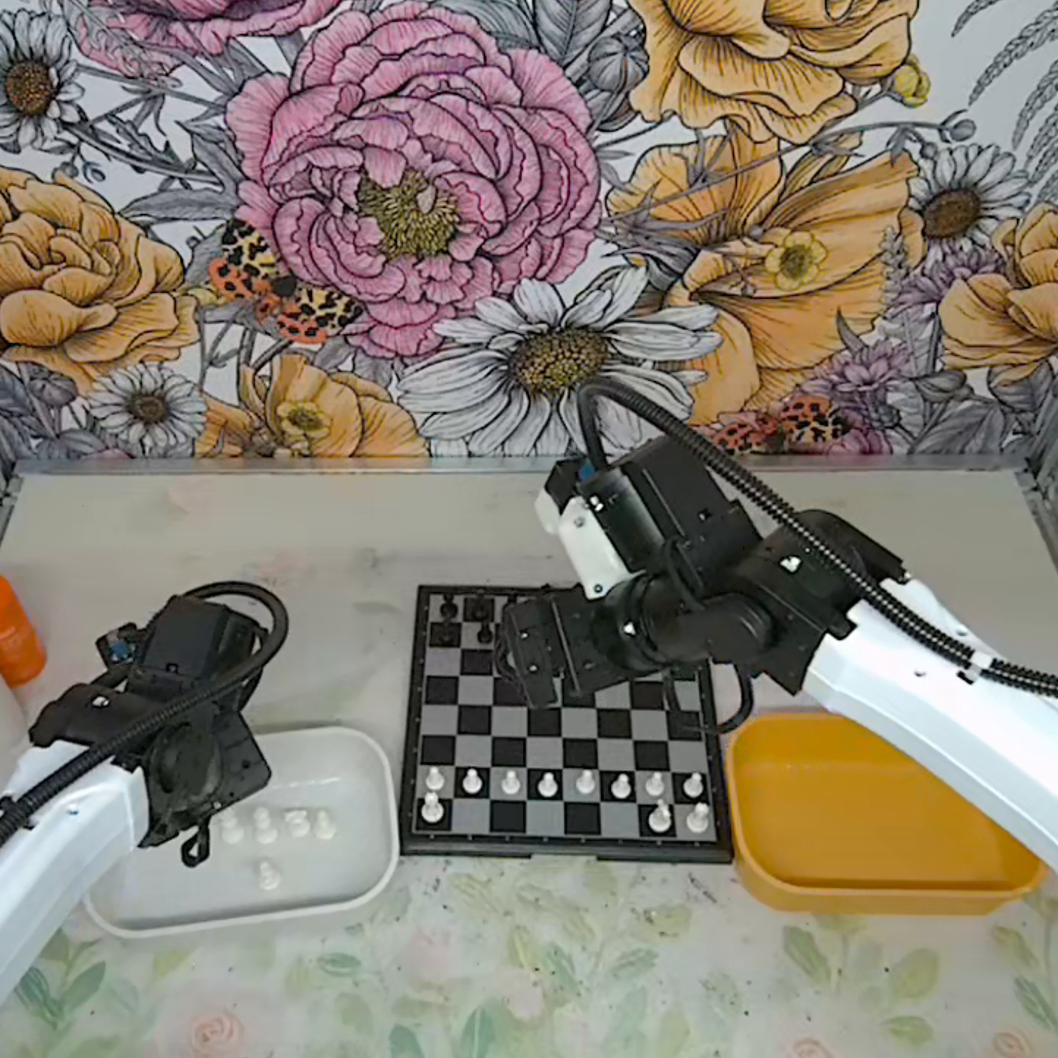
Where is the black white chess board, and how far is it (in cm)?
(629, 771), 96.4 cm
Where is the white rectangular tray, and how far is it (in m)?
(320, 840), 0.941 m
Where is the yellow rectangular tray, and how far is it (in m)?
(796, 806), 0.991 m
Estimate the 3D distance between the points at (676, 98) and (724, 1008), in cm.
75.9
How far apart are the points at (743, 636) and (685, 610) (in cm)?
4.5
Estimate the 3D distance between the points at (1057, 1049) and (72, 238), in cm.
109.9
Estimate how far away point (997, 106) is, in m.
0.981
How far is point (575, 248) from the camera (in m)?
1.078
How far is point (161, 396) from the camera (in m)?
1.220
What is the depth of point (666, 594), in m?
0.628
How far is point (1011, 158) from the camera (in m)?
1.019
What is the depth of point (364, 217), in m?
1.056
